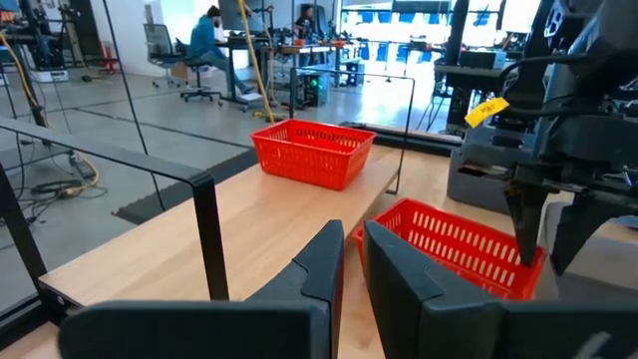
[INFO] viewer distance to the surface at [104, 183]: 2584 mm
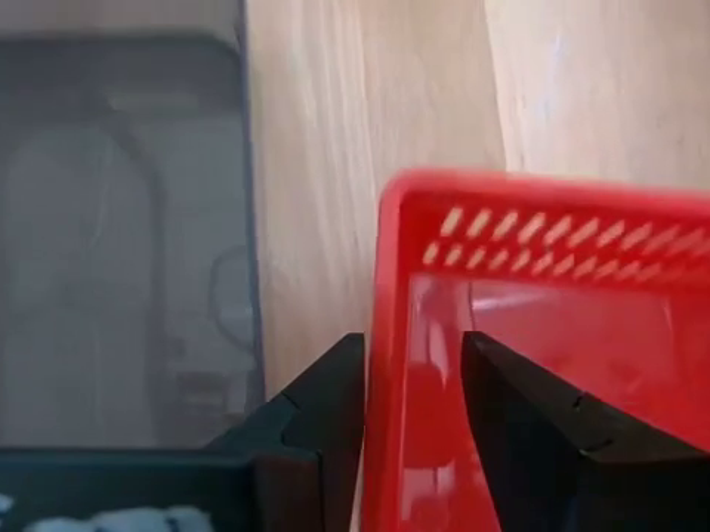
[INFO] viewer distance to the surface at [453, 494]: 140 mm
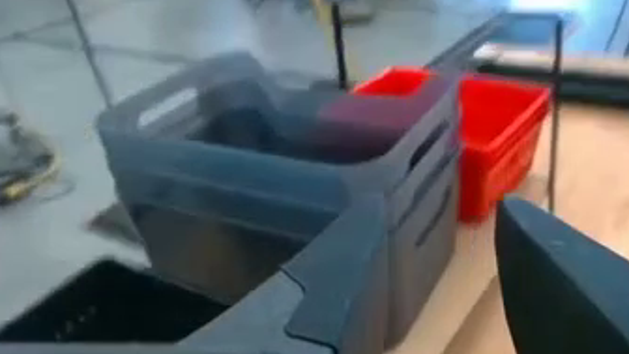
[INFO] viewer distance to the surface at [43, 152]: 3142 mm
